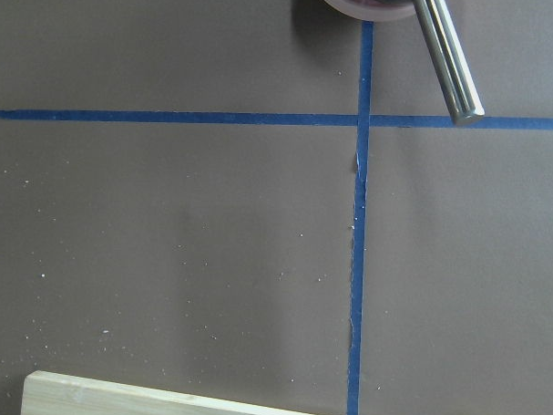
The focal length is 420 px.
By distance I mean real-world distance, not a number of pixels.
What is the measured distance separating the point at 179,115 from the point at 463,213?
270mm

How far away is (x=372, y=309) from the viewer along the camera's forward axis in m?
0.375

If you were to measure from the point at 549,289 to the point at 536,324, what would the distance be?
3.2 centimetres

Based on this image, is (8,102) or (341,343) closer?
(341,343)

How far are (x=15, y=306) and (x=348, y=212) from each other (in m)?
0.329

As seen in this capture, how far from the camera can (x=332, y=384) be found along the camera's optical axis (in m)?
0.379

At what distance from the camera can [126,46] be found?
0.393m

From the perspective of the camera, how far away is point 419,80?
1.208 ft

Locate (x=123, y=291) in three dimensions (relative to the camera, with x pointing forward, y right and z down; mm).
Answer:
(397, -143, 79)

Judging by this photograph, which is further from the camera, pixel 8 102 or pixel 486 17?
pixel 8 102

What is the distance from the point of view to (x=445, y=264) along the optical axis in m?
0.368

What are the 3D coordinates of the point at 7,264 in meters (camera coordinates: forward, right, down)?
(0.408, -0.258, 0.055)

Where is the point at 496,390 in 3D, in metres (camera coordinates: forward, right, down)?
(0.365, 0.193, 0.160)

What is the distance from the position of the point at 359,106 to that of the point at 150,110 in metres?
0.191

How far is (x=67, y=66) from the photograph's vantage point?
0.399 metres

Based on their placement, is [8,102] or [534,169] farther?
[8,102]

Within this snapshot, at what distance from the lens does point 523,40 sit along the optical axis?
35.9cm

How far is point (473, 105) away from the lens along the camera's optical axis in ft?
0.832

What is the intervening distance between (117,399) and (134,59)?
31.0 cm

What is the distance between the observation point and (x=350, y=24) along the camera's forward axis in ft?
1.225

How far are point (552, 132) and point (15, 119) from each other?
0.490m
